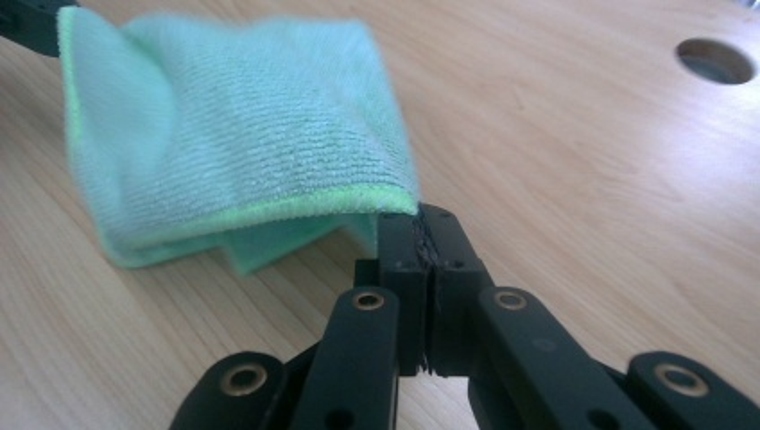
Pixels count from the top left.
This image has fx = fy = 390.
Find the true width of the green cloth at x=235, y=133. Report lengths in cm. around 13.4 centimetres
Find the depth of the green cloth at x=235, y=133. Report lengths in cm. around 12.5 centimetres
